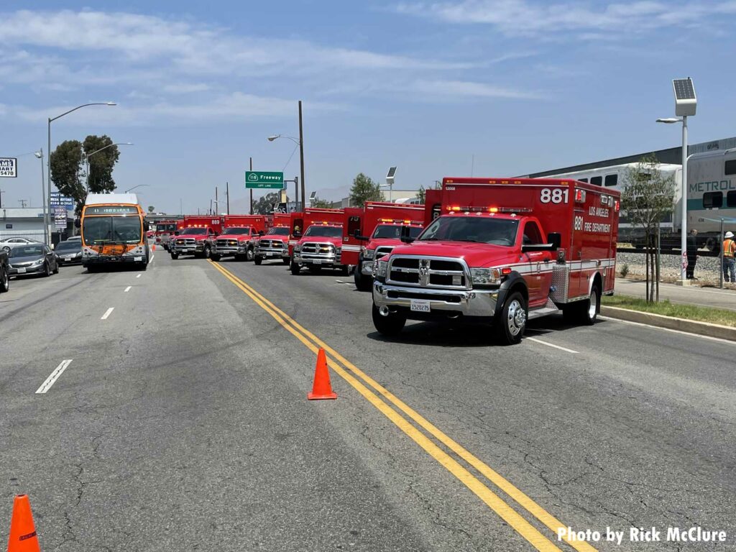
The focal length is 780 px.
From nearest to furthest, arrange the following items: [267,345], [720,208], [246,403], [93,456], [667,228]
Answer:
[93,456], [246,403], [267,345], [720,208], [667,228]

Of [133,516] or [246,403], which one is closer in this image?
[133,516]

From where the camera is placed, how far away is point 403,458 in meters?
6.02

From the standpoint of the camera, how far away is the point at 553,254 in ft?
45.7

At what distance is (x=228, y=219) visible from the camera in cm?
5550

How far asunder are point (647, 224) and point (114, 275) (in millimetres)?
20522

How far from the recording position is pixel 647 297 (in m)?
18.4

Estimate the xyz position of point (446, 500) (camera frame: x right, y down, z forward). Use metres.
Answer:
(0.52, 1.47, 5.10)

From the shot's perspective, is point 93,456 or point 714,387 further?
point 714,387

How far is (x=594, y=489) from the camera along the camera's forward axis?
5.38m

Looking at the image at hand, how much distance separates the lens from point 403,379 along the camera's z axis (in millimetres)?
9188

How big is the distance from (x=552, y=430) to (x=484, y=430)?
0.61 meters

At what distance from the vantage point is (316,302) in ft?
62.4

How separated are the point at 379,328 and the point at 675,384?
4957 mm

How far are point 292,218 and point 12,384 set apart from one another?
2985 centimetres

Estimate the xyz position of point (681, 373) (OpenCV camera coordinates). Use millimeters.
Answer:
(4061, 1261, 10055)

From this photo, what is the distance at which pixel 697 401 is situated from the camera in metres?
8.31

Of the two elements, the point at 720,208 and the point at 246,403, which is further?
the point at 720,208

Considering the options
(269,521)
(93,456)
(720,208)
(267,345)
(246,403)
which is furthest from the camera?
(720,208)

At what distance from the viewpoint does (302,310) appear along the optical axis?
56.4ft

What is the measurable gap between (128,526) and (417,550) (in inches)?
69.7

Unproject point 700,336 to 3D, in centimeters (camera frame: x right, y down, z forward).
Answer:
(611, 112, 1427)

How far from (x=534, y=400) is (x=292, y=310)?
9695 mm
